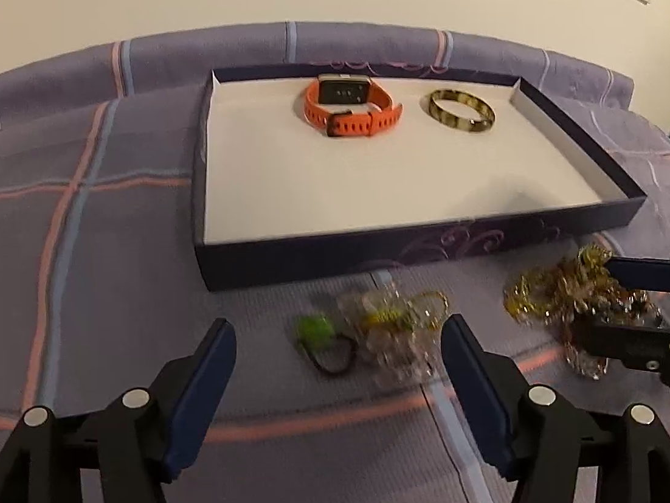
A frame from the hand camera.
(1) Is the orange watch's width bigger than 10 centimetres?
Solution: No.
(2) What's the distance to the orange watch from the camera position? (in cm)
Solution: About 28.1 centimetres from the camera.
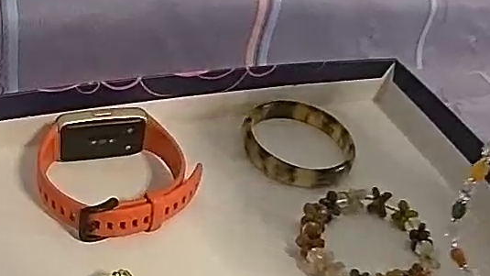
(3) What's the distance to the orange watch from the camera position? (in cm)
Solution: About 25.6 centimetres from the camera.
